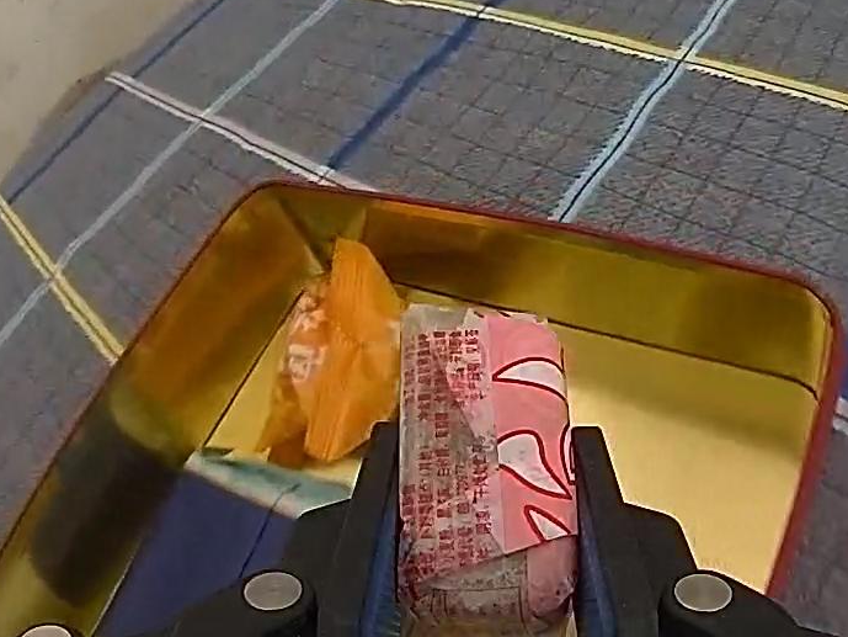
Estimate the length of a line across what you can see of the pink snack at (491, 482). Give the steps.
Actual size: about 2.4 cm
Edge pixels: (399, 482), (571, 482)
Size in the image = 571 - 399 = 172 px
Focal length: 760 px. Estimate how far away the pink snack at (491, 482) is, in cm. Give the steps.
Depth = focal length * actual size / size in the image = 760 * 2.4 / 172 = 10.6 cm
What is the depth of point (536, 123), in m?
0.28
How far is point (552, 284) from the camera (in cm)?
20.2
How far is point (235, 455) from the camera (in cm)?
21.5
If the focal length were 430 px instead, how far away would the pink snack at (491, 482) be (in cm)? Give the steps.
Depth = focal length * actual size / size in the image = 430 * 2.4 / 172 = 6.0 cm
